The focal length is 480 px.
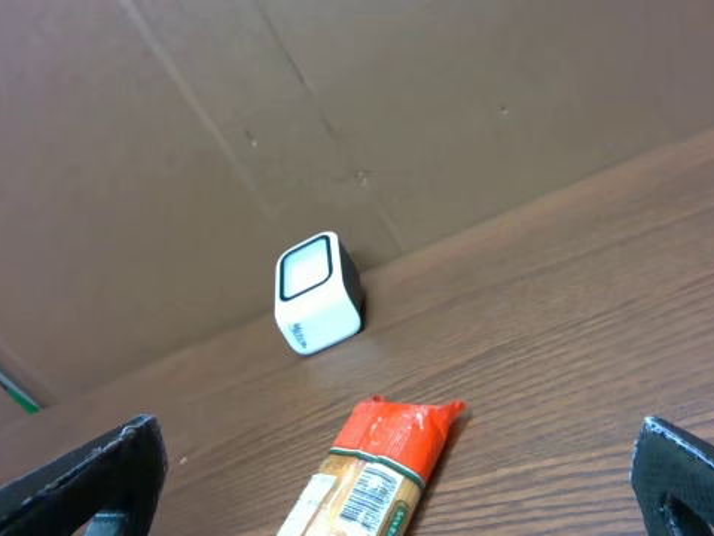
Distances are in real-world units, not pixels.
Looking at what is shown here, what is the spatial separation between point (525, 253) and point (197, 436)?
41.3 centimetres

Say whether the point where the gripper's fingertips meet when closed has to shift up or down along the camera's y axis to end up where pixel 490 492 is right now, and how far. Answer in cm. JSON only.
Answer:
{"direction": "down", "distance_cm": 10.3}

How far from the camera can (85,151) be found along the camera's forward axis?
2.272 ft

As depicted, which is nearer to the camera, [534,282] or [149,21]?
[534,282]

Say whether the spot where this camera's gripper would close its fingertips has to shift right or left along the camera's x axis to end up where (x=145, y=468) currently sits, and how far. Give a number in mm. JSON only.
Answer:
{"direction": "left", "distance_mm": 46}

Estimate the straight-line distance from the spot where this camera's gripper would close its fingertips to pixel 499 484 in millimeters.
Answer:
232

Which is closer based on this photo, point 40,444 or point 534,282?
point 534,282

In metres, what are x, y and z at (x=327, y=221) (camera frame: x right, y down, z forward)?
(-0.038, -0.065, 0.674)

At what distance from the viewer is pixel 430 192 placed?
623 mm

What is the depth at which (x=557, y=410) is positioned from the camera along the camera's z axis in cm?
31.2

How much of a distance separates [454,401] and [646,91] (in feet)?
1.361

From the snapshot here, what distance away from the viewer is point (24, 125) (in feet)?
2.267

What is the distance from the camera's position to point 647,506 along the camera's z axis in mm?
86

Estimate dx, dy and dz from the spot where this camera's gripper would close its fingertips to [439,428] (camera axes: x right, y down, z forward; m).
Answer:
(0.050, 0.076, 0.234)

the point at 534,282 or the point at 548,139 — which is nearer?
the point at 534,282

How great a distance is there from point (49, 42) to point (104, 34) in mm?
78

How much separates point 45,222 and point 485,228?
2.161 ft

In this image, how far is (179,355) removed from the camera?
2.690 feet

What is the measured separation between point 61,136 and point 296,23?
1.226 ft

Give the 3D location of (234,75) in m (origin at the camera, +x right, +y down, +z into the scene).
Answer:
(-0.147, -0.234, 0.597)

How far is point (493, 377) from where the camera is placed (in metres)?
0.372

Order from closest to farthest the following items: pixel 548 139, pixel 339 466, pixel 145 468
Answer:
pixel 145 468 < pixel 339 466 < pixel 548 139

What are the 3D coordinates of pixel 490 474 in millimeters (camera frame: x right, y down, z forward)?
(85, 131, 300)

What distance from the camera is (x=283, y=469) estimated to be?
418 mm

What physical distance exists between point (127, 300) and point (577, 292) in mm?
702

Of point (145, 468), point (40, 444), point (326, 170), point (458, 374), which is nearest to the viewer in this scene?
point (145, 468)

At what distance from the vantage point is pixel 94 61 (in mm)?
625
